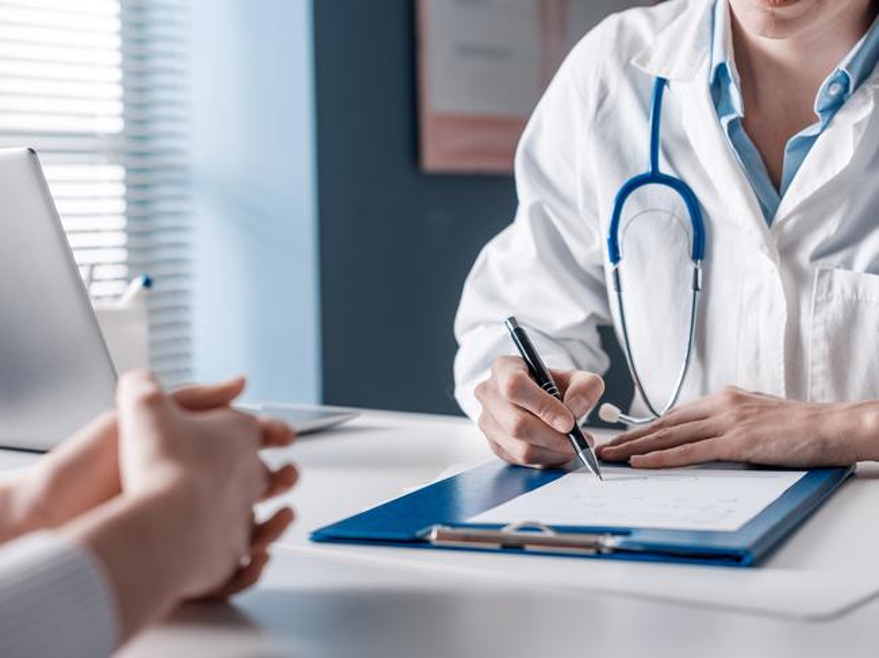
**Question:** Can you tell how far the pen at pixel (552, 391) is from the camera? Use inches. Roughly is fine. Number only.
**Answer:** 57

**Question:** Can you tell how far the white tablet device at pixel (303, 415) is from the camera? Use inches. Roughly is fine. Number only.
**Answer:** 69

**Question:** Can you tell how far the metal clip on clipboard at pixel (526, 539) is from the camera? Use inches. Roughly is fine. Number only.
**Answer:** 46

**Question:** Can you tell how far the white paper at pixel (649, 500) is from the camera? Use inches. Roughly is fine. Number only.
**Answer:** 50

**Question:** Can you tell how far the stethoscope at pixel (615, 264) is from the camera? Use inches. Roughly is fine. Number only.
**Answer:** 70

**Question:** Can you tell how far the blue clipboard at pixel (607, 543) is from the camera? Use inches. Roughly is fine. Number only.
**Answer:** 46

